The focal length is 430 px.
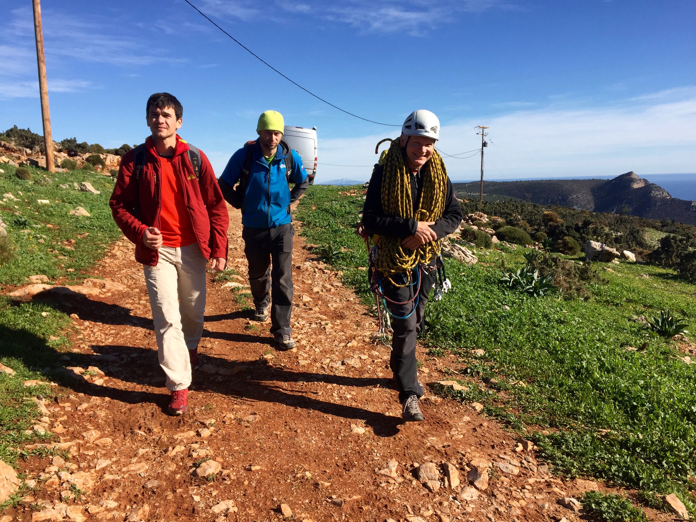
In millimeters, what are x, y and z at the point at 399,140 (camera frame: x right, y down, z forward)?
(410, -955, 3393)

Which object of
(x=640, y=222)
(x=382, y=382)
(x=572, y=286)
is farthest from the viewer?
(x=640, y=222)

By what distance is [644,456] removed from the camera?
3143 mm

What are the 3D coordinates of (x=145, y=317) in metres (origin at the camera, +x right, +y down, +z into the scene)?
(-2.55, 0.71, 5.39)

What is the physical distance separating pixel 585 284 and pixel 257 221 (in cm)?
1032

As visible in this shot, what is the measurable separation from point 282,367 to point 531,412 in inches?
93.6

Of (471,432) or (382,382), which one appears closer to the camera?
(471,432)

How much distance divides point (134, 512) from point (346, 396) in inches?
75.7

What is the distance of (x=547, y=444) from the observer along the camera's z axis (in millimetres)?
3246

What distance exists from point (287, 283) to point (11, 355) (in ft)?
8.14

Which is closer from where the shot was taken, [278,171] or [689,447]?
[689,447]

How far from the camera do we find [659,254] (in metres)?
22.1

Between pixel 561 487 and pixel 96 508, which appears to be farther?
pixel 561 487

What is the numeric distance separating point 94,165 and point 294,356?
80.8 ft

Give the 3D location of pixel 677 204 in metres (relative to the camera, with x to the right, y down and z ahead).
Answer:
(61.37, -10.50, 79.69)

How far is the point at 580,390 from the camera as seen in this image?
412 cm

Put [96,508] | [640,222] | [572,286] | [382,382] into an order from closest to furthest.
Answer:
[96,508] < [382,382] < [572,286] < [640,222]

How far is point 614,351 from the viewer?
5.43m

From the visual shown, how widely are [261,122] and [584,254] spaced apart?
22903 mm

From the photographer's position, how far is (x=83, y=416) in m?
3.22

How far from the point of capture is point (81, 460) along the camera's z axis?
2744 mm

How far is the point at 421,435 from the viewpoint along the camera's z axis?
3357 millimetres

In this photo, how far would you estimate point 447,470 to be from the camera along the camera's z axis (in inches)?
115
